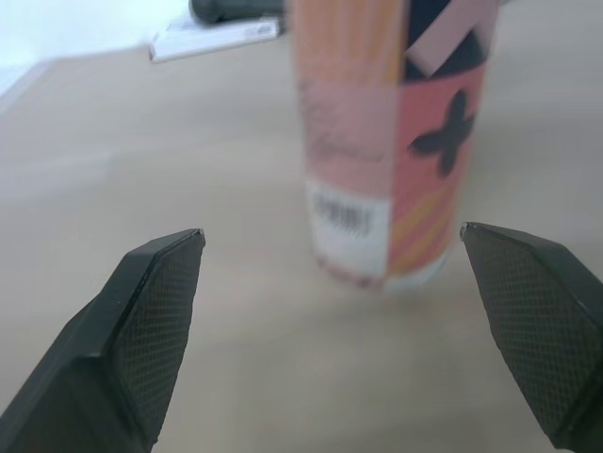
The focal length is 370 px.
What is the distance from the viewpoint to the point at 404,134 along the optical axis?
11.6 cm

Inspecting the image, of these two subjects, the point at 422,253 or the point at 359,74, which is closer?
the point at 359,74

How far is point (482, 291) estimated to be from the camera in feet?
0.308

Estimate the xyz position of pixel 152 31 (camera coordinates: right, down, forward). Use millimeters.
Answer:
(-240, -307, 583)

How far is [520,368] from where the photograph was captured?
0.076 meters

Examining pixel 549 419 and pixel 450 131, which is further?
pixel 450 131

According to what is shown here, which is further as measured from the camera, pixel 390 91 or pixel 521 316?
pixel 390 91

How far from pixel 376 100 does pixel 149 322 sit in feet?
0.281

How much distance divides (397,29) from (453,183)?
63 mm

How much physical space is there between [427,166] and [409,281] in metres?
0.056

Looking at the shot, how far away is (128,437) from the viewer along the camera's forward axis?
0.063 metres

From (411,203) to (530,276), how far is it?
63 millimetres

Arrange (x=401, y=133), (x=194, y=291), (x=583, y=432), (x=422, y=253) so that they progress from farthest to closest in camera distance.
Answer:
(x=422, y=253) > (x=401, y=133) > (x=194, y=291) > (x=583, y=432)

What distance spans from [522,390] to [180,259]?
0.257ft

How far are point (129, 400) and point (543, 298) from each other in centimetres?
7.6

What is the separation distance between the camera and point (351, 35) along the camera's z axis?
0.333 feet

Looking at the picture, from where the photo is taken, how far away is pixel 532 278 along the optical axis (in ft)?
0.238

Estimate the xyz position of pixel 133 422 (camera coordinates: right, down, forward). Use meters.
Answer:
(-0.029, 0.034, 0.063)

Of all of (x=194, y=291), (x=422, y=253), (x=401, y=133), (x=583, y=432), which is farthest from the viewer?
(x=422, y=253)

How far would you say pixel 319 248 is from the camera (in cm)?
17.2

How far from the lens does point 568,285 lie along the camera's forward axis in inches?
2.53

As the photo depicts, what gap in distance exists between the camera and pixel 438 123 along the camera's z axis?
0.381 feet

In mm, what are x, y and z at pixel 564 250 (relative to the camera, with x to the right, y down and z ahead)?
(52, 5, 73)
